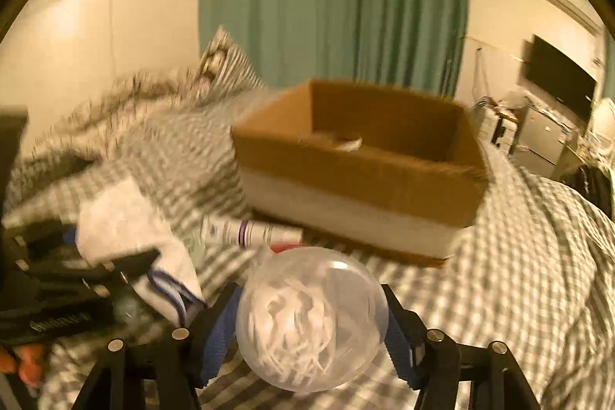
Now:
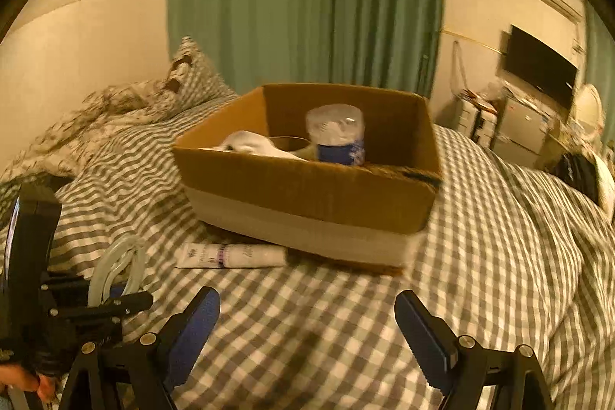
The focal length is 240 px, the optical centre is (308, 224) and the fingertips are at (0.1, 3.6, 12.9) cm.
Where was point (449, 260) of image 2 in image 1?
[482, 257]
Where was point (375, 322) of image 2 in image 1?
[425, 309]
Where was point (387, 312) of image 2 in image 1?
[434, 300]
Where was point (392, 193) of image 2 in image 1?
[447, 191]
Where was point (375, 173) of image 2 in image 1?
[437, 170]
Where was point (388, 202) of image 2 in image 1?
[444, 198]
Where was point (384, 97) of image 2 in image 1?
[427, 102]
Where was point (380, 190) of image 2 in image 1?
[438, 187]
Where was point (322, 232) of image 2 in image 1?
[380, 222]
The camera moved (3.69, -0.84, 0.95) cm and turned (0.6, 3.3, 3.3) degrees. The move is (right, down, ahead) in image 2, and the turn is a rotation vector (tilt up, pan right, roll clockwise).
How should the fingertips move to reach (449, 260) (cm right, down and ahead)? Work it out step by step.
Same point in image 1: (482, 257)
Lens distortion: too large to triangulate
Depth by eye ≈ 20.3 cm
Right of the camera ≈ 13.8 cm
Down from the camera ≈ 3.5 cm
Offset = (right, down, depth) − fingertips = (13.8, 3.5, 20.3) − (0.1, 3.6, 12.9) = (13.7, -0.1, 7.4) cm
If I closed now, would that point be between the fingertips? no
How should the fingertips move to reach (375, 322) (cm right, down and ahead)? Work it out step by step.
Same point in image 1: (425, 309)
Lens distortion: too large to triangulate
Depth by eye ≈ 16.1 cm
Right of the camera ≈ 5.0 cm
Down from the camera ≈ 7.2 cm
Offset = (right, down, depth) − fingertips = (5.0, 7.2, 16.1) − (0.1, 3.6, 12.9) = (4.9, 3.6, 3.2) cm
If I closed now, would that point be between the fingertips? no
